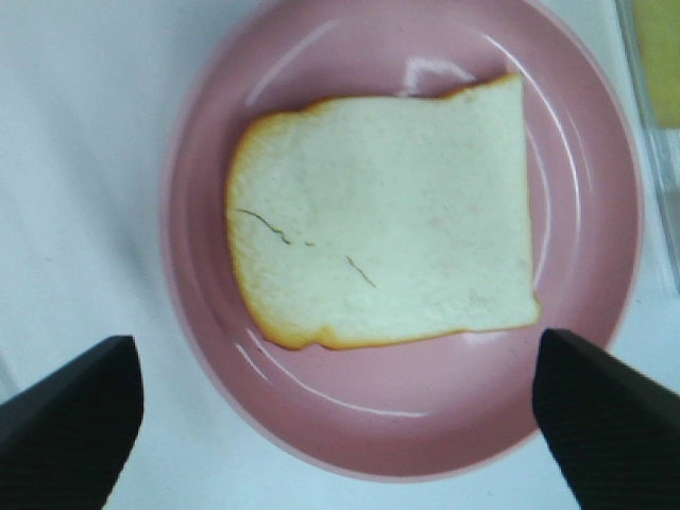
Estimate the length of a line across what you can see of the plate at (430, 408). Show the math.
Physical size ≈ 20.6 cm
Opposite edges: (164, 240), (640, 240)
Apparent size = 640 − 164 = 476 px
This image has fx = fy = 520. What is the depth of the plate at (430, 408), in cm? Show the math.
Distance = focal length × physical size ÷ apparent size = 520 × 20.6 ÷ 476 = 22.5 cm
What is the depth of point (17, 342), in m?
0.217
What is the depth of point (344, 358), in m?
0.239
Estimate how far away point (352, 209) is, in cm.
21.1
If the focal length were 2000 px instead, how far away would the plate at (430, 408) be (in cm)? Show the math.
Distance = focal length × physical size ÷ apparent size = 2000 × 20.6 ÷ 476 = 86.6 cm
